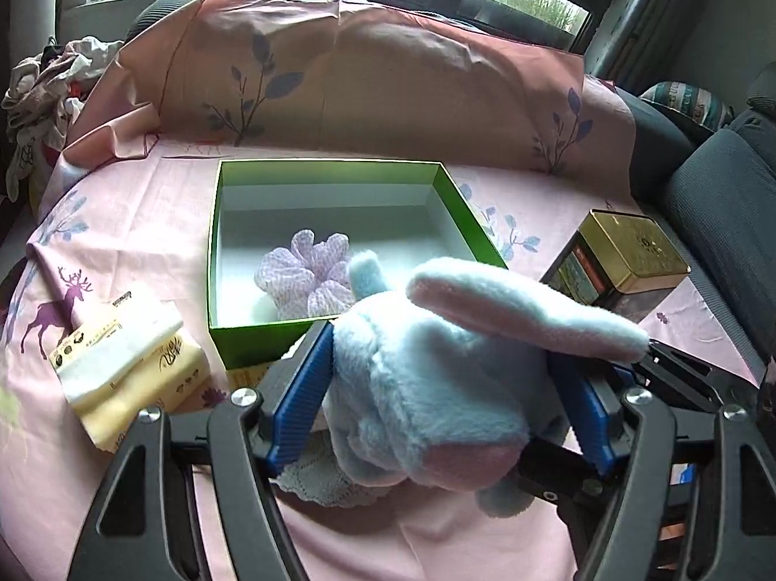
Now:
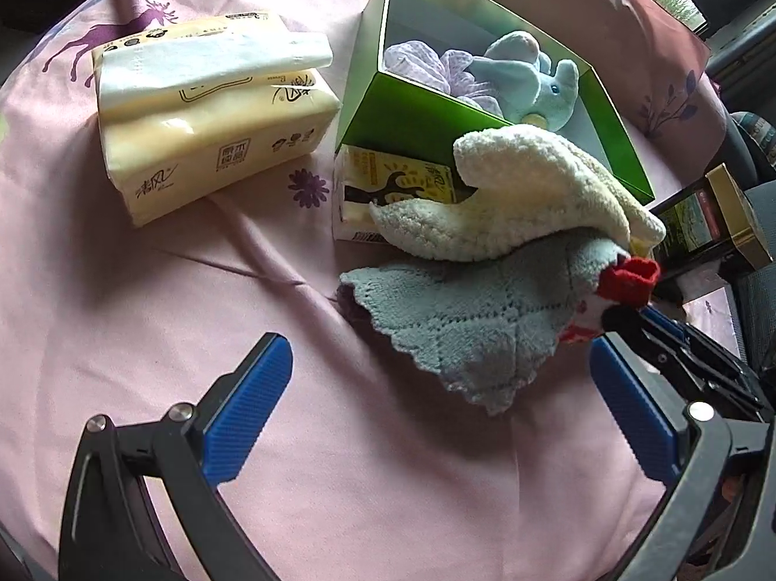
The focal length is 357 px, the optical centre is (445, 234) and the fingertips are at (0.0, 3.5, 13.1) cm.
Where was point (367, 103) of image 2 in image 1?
[219, 343]
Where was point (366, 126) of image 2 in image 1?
[232, 351]
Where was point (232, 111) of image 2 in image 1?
[140, 387]
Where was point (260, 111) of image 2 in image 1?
[156, 380]
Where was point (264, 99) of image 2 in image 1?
[155, 369]
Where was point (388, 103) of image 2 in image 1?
[232, 339]
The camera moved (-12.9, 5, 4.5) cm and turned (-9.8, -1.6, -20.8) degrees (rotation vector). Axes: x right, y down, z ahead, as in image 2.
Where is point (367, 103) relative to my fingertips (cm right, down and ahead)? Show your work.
Same point in image 1: (219, 343)
Lens distortion: too large to triangulate
Depth ≈ 17.8 cm
Right of the camera ≈ -4.1 cm
Down from the camera ≈ -7.0 cm
Offset = (right, down, depth) - fingertips = (-4.1, -7.0, 17.8) - (0.0, 3.5, 13.1) = (-4.1, -10.5, 4.7) cm
Between the fingers? no
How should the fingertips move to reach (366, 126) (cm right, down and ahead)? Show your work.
Same point in image 1: (232, 351)
Lens distortion: too large to triangulate
Depth ≈ 19.3 cm
Right of the camera ≈ -4.5 cm
Down from the camera ≈ -6.1 cm
Offset = (right, down, depth) - fingertips = (-4.5, -6.1, 19.3) - (0.0, 3.5, 13.1) = (-4.5, -9.6, 6.2) cm
Between the fingers? no
